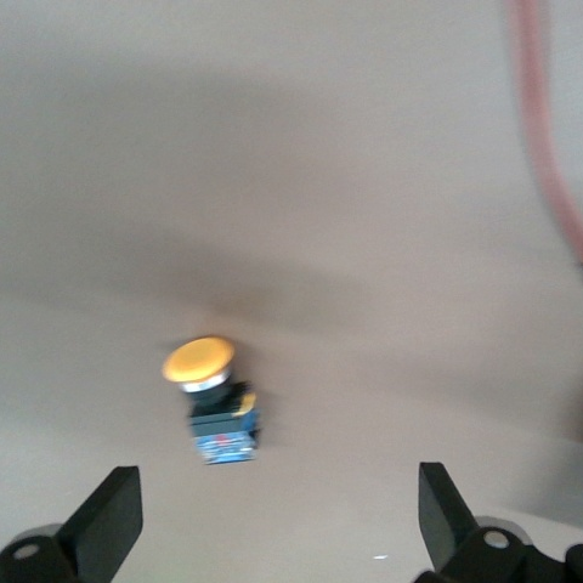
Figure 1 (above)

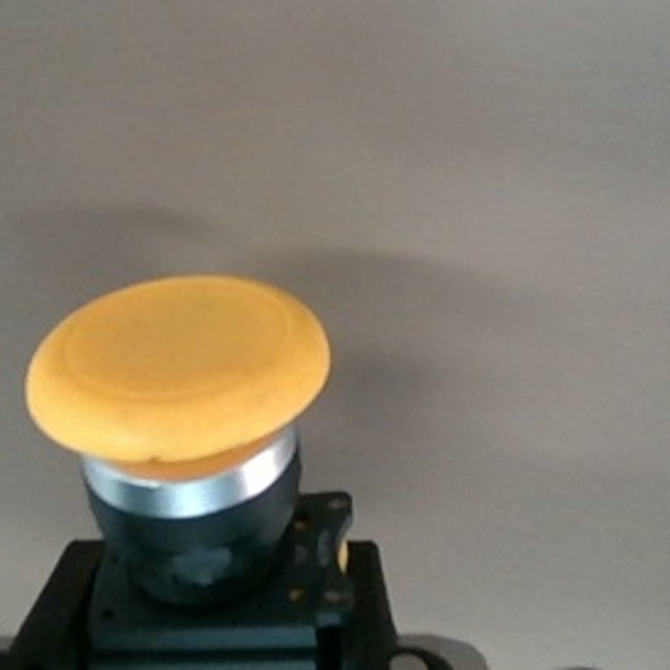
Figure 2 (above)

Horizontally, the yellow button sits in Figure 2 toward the left.
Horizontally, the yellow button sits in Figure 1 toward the left.
